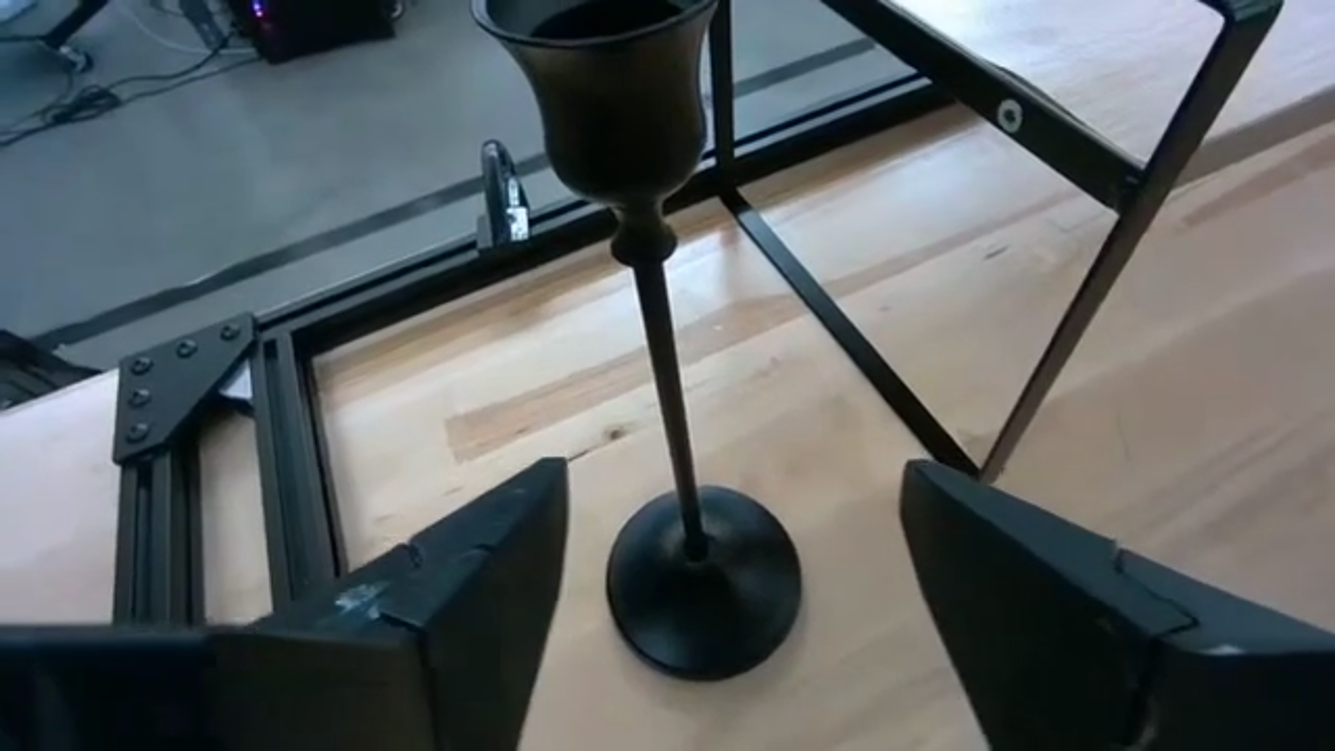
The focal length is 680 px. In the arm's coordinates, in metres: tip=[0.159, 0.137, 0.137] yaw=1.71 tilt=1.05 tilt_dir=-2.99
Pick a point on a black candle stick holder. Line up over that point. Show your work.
Black candle stick holder: pixel (701, 566)
Spot straight below the gripper: (716, 730)
Error right in the image ≈ -0.003 m
Error up in the image ≈ 0.051 m
Image right, in the arm's axes = (cos(yaw), sin(yaw)) = (cos(1.71), sin(1.71)) = (-0.139, 0.990)
Image up, in the arm's axes = (-sin(yaw), cos(yaw)) = (-0.990, -0.139)
Move = error right * image right + error up * image up = -0.003 * (-0.139, 0.990) + 0.051 * (-0.990, -0.139) = (-0.050, -0.010) m
Goal = tip + move = (0.159, 0.137) + (-0.050, -0.010) = (0.109, 0.127) m
Distance to move = sqrt((-0.050)^2 + (-0.010)^2) = 0.051 m
Lined up to begin with (within 0.02 m)? 0.051 >= 0.02, so no
